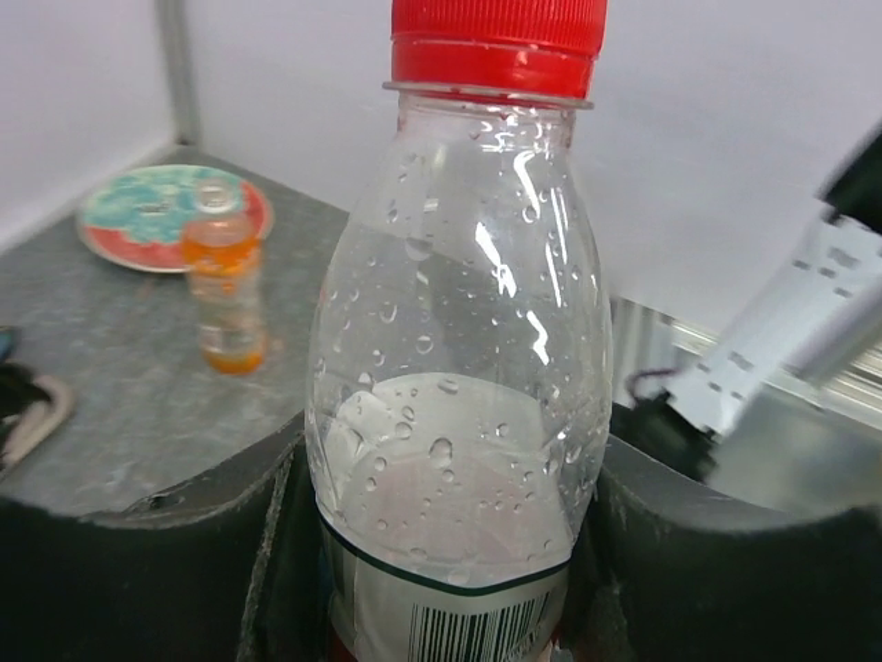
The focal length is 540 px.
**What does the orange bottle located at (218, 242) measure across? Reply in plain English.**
Close to 6.0 cm.

